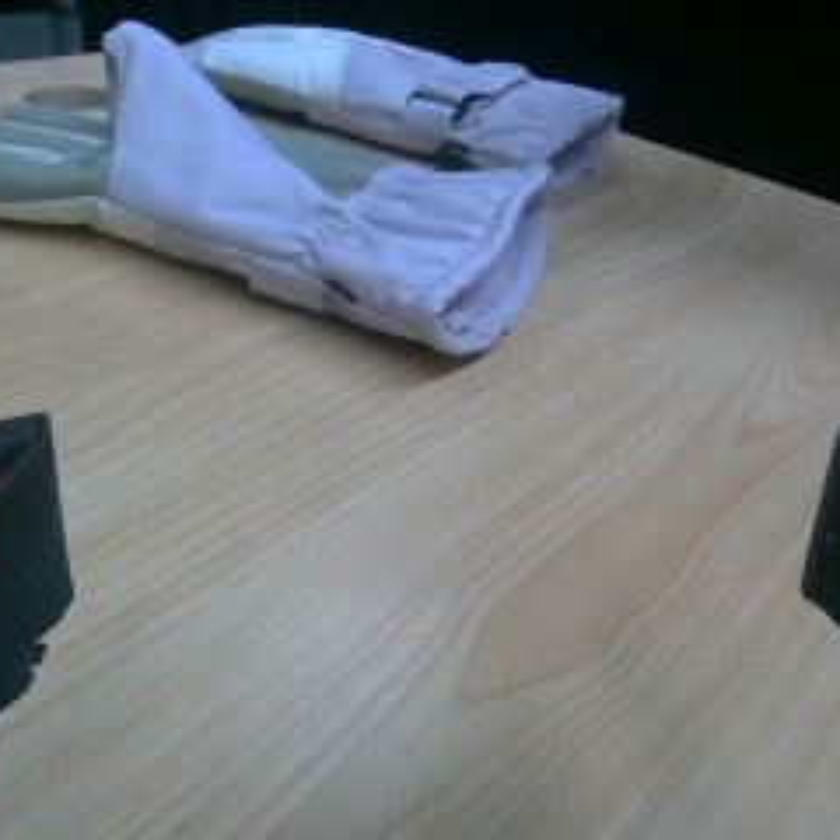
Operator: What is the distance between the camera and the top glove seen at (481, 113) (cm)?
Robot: 35.6 cm
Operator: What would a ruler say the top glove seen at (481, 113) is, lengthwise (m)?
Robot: 0.235 m
